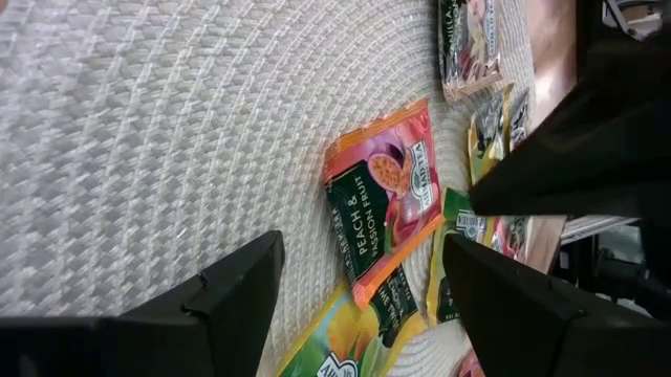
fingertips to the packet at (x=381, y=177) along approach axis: 2.8 centimetres
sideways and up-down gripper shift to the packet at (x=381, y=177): 0.6 centimetres to the right and 1.6 centimetres up
